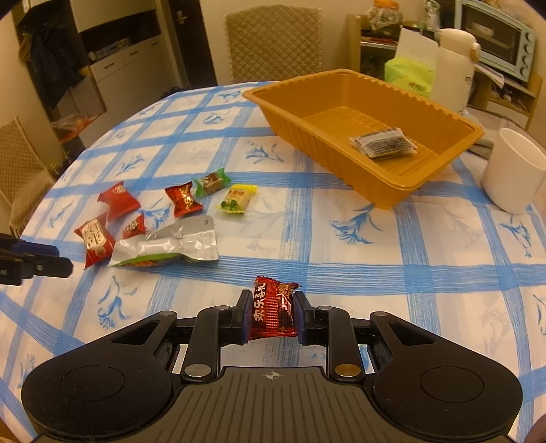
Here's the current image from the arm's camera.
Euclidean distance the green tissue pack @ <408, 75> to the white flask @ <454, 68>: 0.133 m
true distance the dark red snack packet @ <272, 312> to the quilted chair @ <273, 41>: 1.163 m
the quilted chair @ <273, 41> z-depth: 0.881 m
